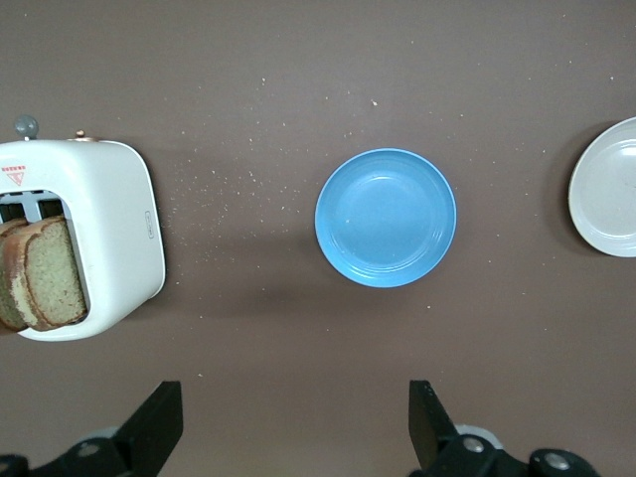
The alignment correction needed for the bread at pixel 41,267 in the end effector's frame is 10.3 in to the left and 0.8 in up.
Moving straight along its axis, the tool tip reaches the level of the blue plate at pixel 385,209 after 15.6 in.
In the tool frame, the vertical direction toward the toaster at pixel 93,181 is up.
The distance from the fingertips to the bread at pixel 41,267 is 13.1 in.
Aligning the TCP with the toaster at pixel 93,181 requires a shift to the left.
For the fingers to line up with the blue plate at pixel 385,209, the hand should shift 4.0 in to the right.
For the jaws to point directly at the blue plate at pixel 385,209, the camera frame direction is up.
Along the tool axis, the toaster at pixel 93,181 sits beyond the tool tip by 10.2 in.
